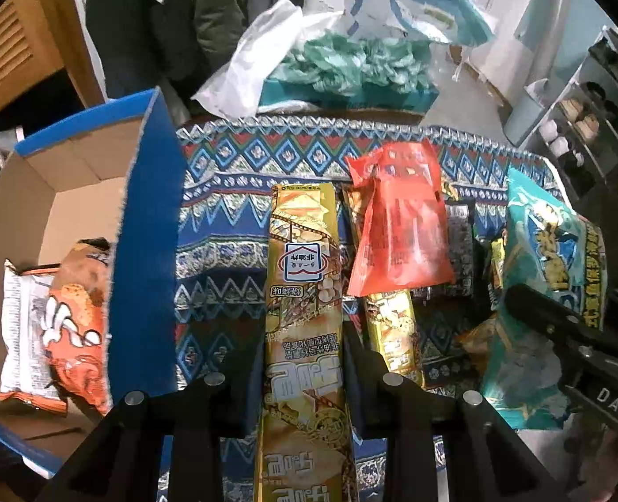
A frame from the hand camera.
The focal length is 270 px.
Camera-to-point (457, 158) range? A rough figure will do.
326 mm
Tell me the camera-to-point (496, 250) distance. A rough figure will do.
244 mm
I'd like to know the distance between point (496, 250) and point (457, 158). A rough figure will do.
153 mm
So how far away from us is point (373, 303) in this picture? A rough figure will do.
218 mm
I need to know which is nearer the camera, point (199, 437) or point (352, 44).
point (199, 437)
